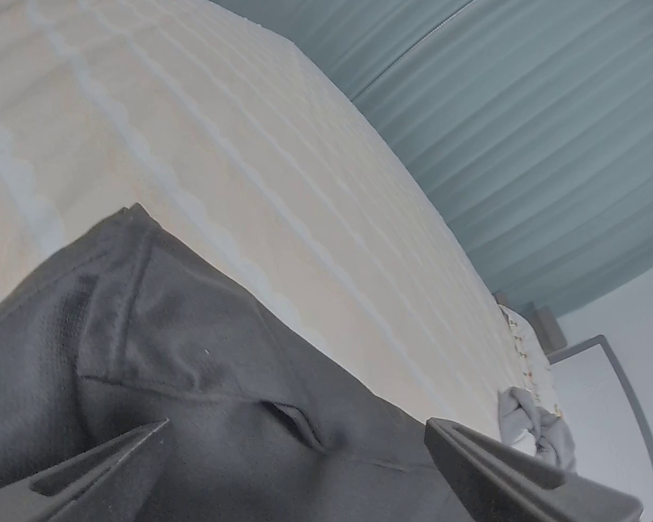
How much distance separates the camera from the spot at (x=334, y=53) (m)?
1.180 m
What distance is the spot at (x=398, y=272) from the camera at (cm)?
33.6 cm
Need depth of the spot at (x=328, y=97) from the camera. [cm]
68.3 cm
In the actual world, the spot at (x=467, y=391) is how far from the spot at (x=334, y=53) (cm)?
146.3 cm
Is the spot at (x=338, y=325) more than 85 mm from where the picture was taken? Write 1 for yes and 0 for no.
1
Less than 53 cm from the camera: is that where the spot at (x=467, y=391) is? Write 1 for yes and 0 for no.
1
